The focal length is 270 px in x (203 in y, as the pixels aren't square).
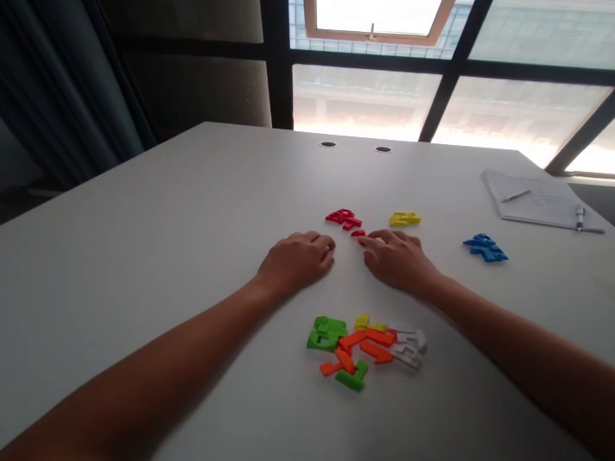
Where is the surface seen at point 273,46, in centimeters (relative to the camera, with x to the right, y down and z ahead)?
(-14.6, -109.6, 125.2)

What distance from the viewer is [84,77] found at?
1311mm

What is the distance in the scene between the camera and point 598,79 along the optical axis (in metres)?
1.20

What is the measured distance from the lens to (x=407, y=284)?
0.38 meters

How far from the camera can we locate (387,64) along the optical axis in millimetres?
1270

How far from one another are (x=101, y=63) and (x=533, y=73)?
1963 millimetres

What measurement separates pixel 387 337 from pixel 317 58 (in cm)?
154.6

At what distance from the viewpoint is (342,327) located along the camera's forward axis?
0.35 meters

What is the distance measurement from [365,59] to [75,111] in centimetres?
143.2

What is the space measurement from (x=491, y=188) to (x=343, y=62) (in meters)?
1.11

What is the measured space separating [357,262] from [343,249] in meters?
0.04

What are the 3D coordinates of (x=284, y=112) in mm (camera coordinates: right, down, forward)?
(-117, -844, 1490)

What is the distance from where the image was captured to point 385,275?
0.41 m

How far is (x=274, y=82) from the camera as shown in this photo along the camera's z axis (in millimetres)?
1396

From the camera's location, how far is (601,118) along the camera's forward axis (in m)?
1.31

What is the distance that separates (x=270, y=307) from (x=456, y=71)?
1.52 metres

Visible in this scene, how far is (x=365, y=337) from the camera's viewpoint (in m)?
0.33

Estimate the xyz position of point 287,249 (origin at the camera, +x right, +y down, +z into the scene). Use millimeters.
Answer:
(-29, 40, 414)
